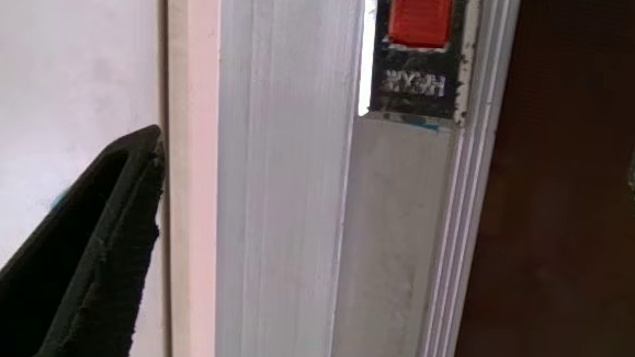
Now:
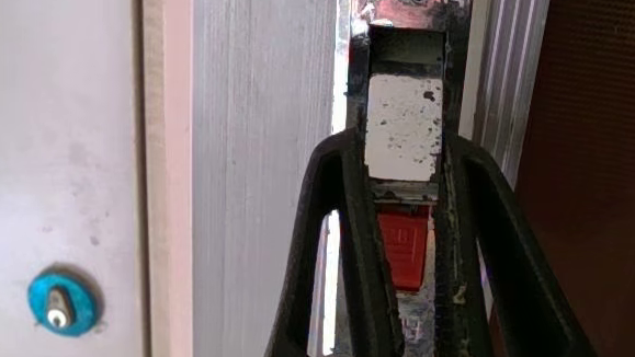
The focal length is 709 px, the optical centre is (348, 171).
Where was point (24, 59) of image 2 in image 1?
out of view
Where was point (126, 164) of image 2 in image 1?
[149, 81]
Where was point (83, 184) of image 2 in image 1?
[107, 102]
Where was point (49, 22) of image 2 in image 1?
out of view
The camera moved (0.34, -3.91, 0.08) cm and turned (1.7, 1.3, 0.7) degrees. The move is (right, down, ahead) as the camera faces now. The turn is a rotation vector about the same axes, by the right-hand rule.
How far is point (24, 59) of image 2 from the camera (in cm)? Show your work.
Same point in image 1: out of view, so can't triangulate
Depth ≈ 45.2 cm
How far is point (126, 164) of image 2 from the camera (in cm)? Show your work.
Same point in image 1: (149, 81)
Lens distortion: small
With the camera's turn undone = (149, 81) rotated by (-1.7, -1.3, -0.7) degrees = (131, 104)
Disparity in y = 104 - 164 = -60 px
Pixels from centre = 104 - 171 = -67 px
Depth = (focal length · move down - pixels from centre · move ahead) / disparity = (709 · (-3.91) - (-67) · 0.08) / (-60) = (-2772.19 - (-5.36)) / (-60) = -2766.83 / (-60) = 46.1 cm
